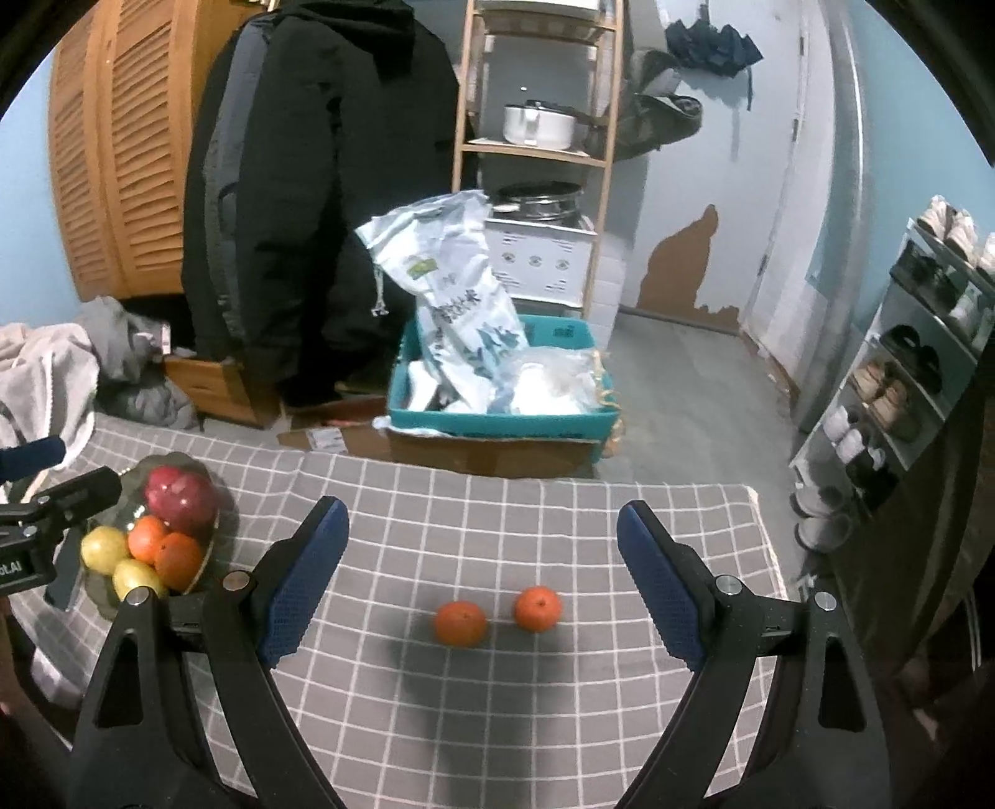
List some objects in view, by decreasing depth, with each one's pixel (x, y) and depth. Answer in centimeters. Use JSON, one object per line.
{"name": "teal plastic bin", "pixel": [540, 330], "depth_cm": 74.6}
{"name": "white plastic bag", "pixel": [534, 380], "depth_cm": 59.7}
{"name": "white cooking pot", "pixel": [536, 124], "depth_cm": 58.9}
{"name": "white plastic bag", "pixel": [435, 249], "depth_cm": 55.4}
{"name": "black coat", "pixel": [352, 118], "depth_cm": 46.1}
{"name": "red apple", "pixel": [186, 501], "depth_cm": 29.3}

